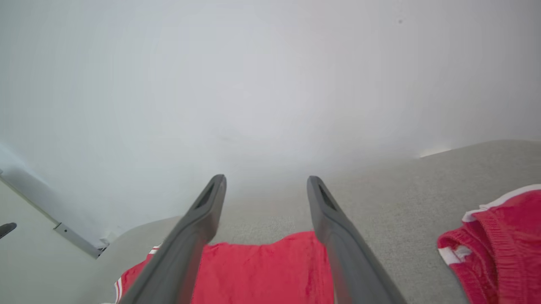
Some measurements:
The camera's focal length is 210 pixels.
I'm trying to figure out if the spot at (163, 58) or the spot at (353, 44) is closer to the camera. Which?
spot at (353, 44)

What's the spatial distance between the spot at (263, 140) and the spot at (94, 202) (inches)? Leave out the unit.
39

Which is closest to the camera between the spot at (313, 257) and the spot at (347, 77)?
spot at (313, 257)

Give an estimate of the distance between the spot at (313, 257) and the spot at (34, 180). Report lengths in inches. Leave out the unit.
56

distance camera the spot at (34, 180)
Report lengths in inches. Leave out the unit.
39

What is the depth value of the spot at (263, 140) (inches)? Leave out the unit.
26

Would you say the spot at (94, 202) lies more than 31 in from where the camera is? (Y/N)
Y

